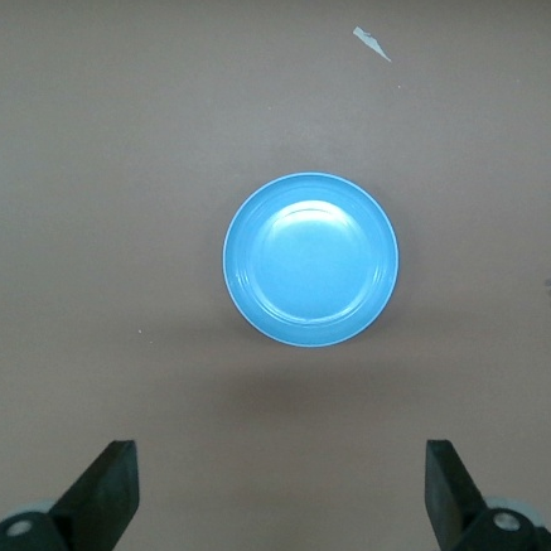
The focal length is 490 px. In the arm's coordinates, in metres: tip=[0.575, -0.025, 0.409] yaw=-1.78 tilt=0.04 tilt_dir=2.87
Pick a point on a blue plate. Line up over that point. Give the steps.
Blue plate: at (312, 260)
Going straight down, the gripper lands at: (306, 276)
Gap right in the image ≈ 0.007 m
Gap up in the image ≈ 0.019 m
Image right, in the arm's axes = (cos(yaw), sin(yaw)) = (cos(-1.78), sin(-1.78)) = (-0.208, -0.978)
Image up, in the arm's axes = (-sin(yaw), cos(yaw)) = (0.978, -0.208)
Move = gap right × image right + gap up × image up = 0.007 × (-0.208, -0.978) + 0.019 × (0.978, -0.208) = (0.017, -0.011) m
Goal = tip + move = (0.575, -0.025) + (0.017, -0.011) = (0.592, -0.036) m
Distance to move = √(0.017² + (-0.011)²) = 0.02025 m
Already lined up (within 0.02 m)? 0.02025 ≥ 0.02, so no
